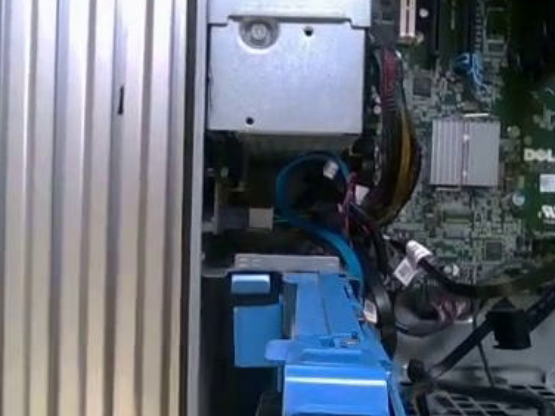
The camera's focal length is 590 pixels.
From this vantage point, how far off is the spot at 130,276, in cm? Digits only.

40.0

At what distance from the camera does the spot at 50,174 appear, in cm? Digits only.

39.9

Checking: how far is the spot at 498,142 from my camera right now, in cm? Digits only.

37.3

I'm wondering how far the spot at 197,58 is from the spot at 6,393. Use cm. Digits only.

29.3

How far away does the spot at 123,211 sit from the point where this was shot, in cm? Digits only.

40.1

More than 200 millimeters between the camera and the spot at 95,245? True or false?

true

